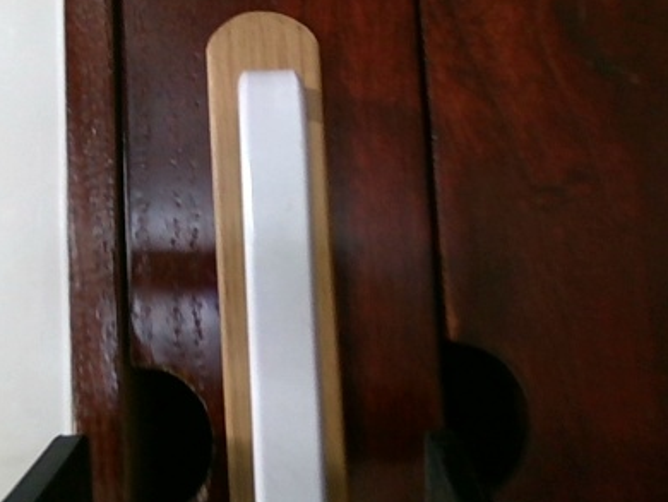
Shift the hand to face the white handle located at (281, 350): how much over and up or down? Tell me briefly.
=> Shift it 0.8cm to the right and 2.6cm up.
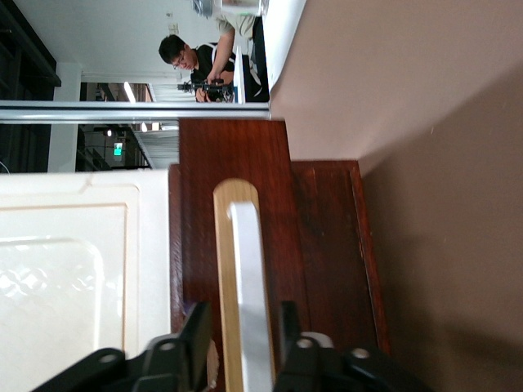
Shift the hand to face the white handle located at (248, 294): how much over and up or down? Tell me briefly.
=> Shift it 0.6cm to the right and 1.8cm up.
